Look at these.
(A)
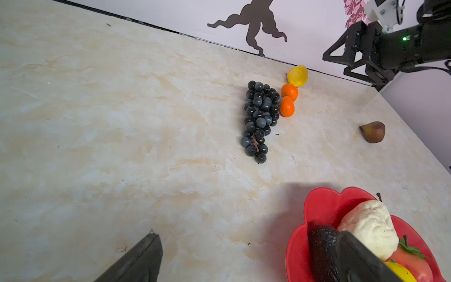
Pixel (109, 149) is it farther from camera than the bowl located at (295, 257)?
yes
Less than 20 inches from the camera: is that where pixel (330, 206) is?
yes
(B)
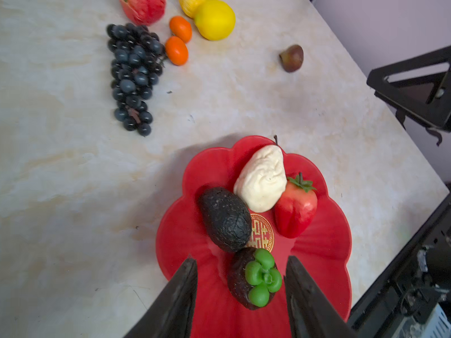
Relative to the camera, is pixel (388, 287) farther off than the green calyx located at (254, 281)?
yes
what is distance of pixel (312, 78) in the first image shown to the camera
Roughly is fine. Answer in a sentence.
The distance from the camera to pixel (312, 78) in the first image shown is 23 inches.
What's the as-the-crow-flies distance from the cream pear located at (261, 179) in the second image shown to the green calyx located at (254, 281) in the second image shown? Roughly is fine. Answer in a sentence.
Going straight from the cream pear located at (261, 179) in the second image shown to the green calyx located at (254, 281) in the second image shown covers 4 inches.
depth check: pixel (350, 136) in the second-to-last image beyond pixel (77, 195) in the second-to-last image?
yes
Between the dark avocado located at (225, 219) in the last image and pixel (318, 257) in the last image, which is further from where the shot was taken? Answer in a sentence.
Comparing the dark avocado located at (225, 219) in the last image and pixel (318, 257) in the last image, the more distant object is pixel (318, 257) in the last image.
